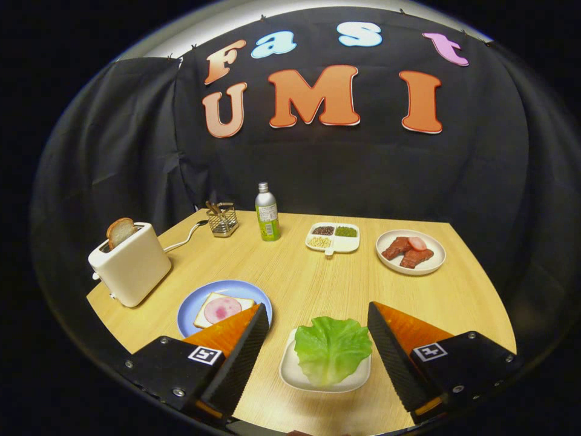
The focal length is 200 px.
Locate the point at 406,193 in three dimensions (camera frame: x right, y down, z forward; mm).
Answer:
(438, -113, 662)

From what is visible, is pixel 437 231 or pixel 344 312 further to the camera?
pixel 437 231

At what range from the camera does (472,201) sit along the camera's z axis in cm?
54.1

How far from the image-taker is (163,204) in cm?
101.2

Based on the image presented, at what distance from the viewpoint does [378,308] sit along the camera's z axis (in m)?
0.116

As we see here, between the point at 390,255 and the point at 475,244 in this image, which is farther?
the point at 475,244

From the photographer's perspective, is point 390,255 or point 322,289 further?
point 390,255

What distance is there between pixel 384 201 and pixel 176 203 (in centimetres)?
112.3

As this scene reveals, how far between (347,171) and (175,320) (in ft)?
2.523

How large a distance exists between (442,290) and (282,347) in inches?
14.22

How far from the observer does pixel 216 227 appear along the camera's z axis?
2.208 ft

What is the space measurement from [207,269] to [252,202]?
554 mm

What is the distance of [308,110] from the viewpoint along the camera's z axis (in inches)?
26.24

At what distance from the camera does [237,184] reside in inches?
38.93

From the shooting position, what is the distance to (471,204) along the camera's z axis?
0.546 meters

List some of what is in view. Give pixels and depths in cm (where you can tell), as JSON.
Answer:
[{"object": "blue plate", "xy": [202, 292], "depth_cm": 38.0}, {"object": "bread slice", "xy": [120, 231]}, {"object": "green bottle", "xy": [267, 213], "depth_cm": 57.7}, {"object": "counter", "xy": [312, 284], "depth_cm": 41.4}, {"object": "white toaster", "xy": [131, 264]}, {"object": "lettuce leaf", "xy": [331, 346]}]

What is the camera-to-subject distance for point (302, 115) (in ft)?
2.260

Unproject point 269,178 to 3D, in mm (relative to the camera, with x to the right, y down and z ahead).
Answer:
(-101, -204, 891)
